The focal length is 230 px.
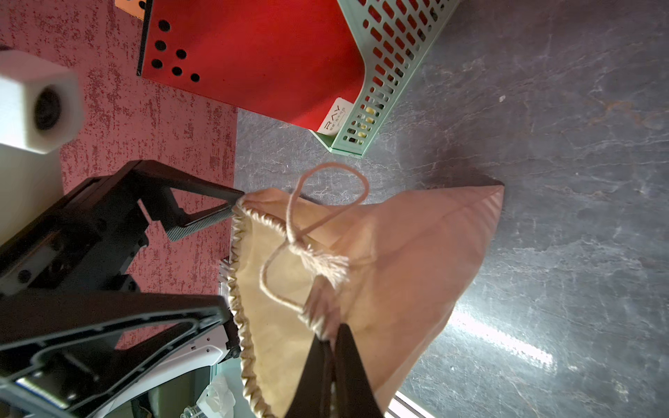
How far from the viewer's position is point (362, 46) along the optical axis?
271 millimetres

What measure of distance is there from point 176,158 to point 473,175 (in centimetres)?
71.3

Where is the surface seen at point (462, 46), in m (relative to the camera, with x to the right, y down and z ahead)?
(0.179, -0.199, 0.317)

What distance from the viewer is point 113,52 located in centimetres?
52.9

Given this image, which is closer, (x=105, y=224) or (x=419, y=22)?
(x=105, y=224)

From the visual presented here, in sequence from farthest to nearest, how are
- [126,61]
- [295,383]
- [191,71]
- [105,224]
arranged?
1. [126,61]
2. [191,71]
3. [105,224]
4. [295,383]

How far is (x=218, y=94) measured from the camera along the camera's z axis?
0.798ft

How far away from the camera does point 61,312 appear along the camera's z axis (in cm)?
9.1

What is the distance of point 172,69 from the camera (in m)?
0.207

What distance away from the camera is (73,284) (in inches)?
5.14

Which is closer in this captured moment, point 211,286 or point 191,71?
point 191,71

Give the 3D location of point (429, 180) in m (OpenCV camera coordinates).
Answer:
(0.147, -0.034, 0.351)

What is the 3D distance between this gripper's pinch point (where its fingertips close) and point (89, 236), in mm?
153

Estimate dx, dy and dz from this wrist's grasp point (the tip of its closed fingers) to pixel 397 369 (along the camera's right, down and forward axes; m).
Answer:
(0.032, 0.023, 0.018)

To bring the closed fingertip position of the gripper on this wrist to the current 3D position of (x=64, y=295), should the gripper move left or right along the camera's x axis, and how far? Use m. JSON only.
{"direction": "left", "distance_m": 0.109}

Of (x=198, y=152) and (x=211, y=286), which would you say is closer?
(x=198, y=152)

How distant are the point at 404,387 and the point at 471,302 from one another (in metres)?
0.183

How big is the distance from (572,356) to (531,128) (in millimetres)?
242

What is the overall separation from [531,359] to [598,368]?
5.4 centimetres

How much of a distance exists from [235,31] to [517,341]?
444 mm

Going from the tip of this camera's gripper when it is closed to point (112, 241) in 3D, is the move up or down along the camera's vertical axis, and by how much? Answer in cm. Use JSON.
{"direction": "up", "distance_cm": 2.8}

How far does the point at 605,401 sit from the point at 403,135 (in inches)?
14.27

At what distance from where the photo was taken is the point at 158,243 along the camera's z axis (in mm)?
658

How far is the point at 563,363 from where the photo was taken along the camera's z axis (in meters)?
0.263

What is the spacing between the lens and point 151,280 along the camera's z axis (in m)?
0.660

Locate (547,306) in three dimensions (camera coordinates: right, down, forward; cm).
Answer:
(25.0, 11.0, 27.0)

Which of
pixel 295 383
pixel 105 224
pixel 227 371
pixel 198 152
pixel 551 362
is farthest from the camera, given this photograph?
pixel 227 371
